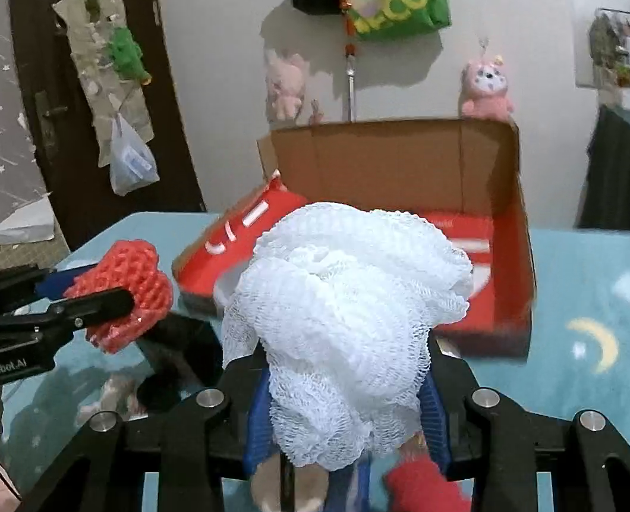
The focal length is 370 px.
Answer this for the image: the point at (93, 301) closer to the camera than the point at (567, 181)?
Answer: Yes.
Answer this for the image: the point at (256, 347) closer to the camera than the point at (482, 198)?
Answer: Yes.
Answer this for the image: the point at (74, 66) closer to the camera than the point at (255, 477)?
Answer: No.
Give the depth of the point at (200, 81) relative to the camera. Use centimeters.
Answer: It's roughly 151.8 centimeters from the lens.
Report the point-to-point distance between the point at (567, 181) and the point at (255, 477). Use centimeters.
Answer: About 136.9 centimeters.
